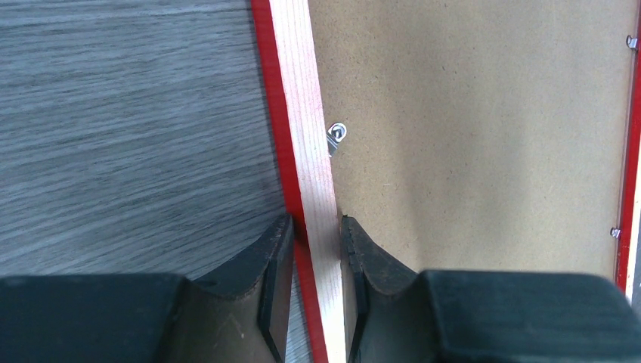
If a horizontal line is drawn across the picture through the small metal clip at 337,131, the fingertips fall below it.
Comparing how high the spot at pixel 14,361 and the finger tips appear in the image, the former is lower.
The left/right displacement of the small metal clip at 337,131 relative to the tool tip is 0.010 meters right.
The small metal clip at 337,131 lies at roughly 0.150 meters from the camera.
